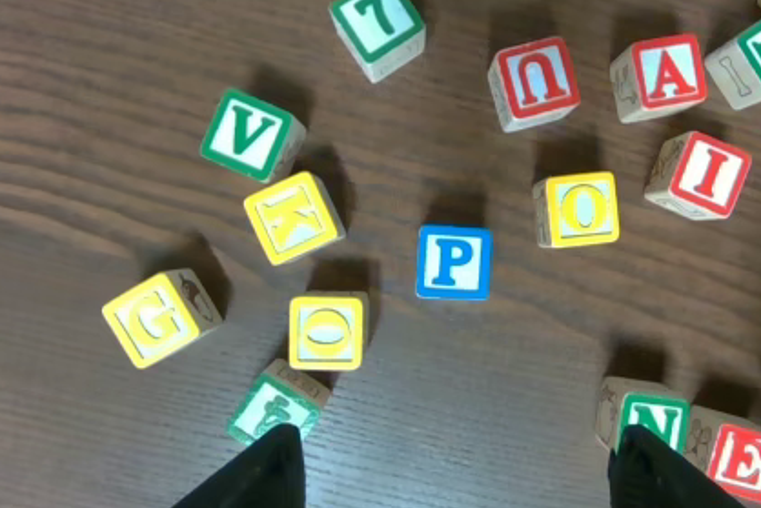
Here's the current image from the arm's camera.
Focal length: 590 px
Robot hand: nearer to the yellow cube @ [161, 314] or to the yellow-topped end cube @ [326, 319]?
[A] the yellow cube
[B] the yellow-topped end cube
B
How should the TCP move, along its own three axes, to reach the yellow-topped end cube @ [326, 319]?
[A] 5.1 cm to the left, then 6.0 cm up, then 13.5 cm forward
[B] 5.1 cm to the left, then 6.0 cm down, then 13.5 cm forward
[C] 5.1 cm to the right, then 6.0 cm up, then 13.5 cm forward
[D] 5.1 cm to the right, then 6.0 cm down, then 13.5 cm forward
B
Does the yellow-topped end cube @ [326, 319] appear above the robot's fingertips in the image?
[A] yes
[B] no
A
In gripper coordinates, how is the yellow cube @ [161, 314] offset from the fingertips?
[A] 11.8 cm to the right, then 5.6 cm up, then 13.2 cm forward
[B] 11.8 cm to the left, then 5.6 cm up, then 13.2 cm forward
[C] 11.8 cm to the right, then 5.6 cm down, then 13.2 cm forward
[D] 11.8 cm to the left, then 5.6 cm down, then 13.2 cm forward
D
